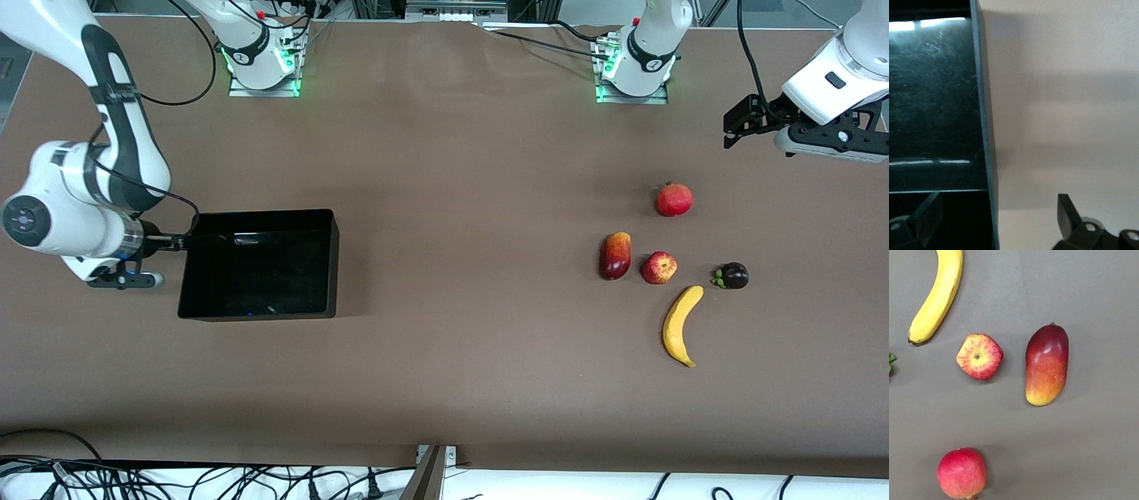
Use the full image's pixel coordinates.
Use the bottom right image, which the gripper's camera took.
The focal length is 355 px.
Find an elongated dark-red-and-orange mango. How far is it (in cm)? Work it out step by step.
Pixel: (1047, 362)
Endpoints: (1046, 325), (1046, 404)
Apparent span = 404 − 325 = 79 px
True span ≈ 11.7 cm
Depth = focal length × true span / apparent span = 355 × 11.7 / 79 = 52.6 cm
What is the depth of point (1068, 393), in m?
0.57
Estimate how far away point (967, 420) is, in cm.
58.0
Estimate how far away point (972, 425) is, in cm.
58.1
